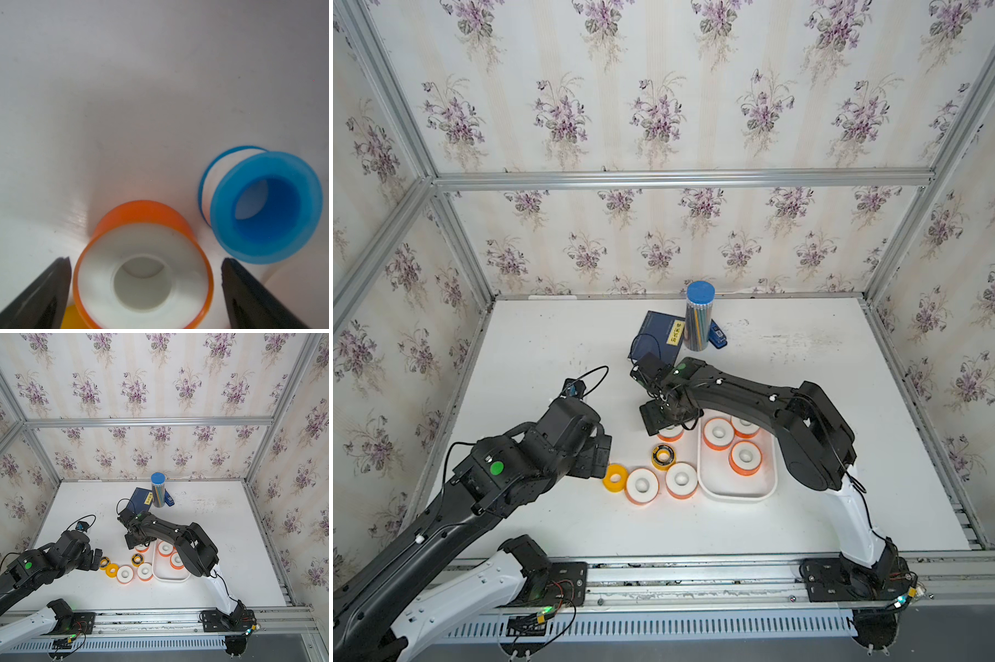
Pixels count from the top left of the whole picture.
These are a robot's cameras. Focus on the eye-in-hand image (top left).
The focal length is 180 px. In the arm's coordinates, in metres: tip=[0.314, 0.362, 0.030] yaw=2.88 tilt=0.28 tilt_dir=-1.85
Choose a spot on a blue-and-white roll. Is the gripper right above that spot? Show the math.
Blue-and-white roll: pixel (304, 200)
Where the gripper would land: (143, 241)
Offset right in the image ≈ 0.078 m
Offset up in the image ≈ 0.036 m
Image right, in the arm's axes = (cos(yaw), sin(yaw)) = (cos(2.88), sin(2.88)) = (-0.966, 0.259)
Image up, in the arm's axes = (-sin(yaw), cos(yaw)) = (-0.259, -0.966)
Move = offset right · image right + offset up · image up = 0.078 · (-0.966, 0.259) + 0.036 · (-0.259, -0.966) = (-0.085, -0.015) m
Goal = tip + move = (0.314, 0.362) + (-0.085, -0.015) = (0.229, 0.347) m
Distance to move = √((-0.085)² + (-0.015)²) = 0.086 m
Lined up (within 0.02 m)? 0.086 ≥ 0.02, so no
